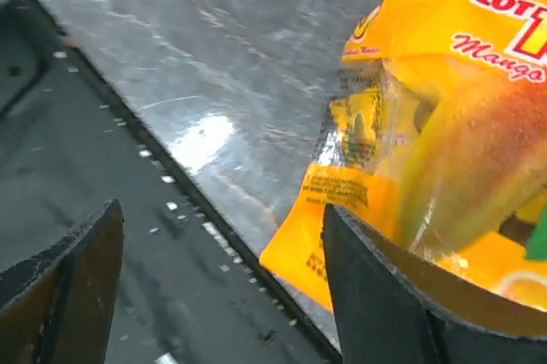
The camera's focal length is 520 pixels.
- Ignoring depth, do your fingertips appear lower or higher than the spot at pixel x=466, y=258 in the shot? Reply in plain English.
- In the shot, the fingertips appear higher than the spot at pixel x=466, y=258.
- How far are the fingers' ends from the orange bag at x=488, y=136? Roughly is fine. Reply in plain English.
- I estimate 9 cm.
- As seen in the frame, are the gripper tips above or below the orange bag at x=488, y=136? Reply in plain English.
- The gripper tips appear below the orange bag at x=488, y=136 in the frame.
